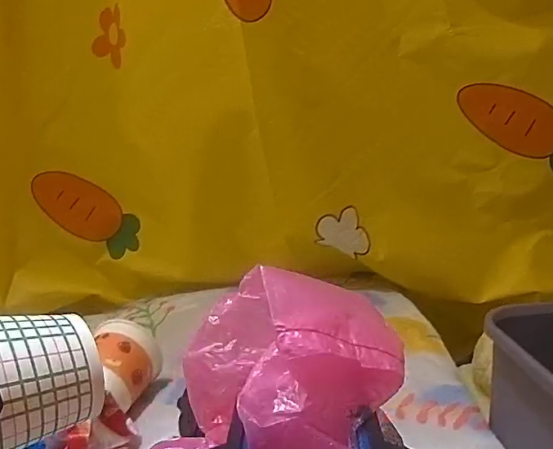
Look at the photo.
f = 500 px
The range from the camera to the spot at pixel <162, 215> is 61 centimeters.
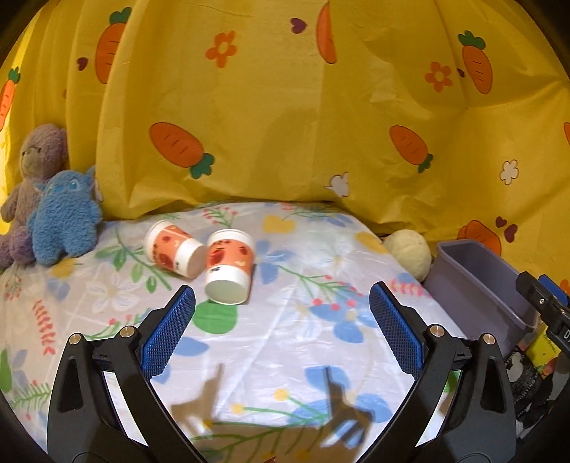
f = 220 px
The range from the camera to the spot at pixel <347, 152> is 41 centimeters.
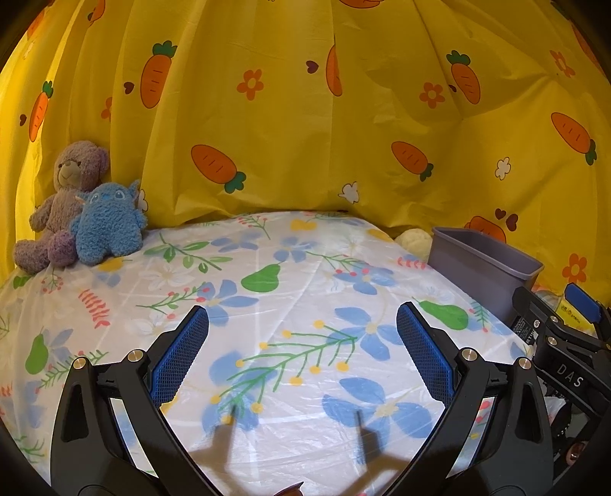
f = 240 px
The range from the camera to the spot at pixel <350, 112> is 51 centimeters.
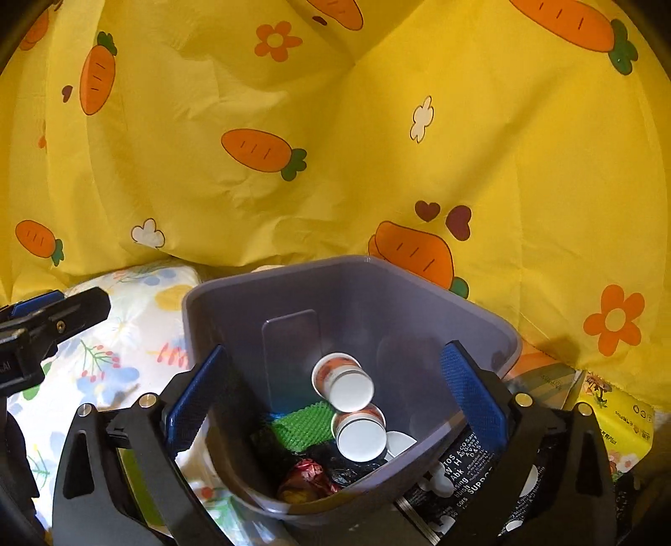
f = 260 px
The range from the camera to the spot at pixel <403, 119> is 33 centimeters.
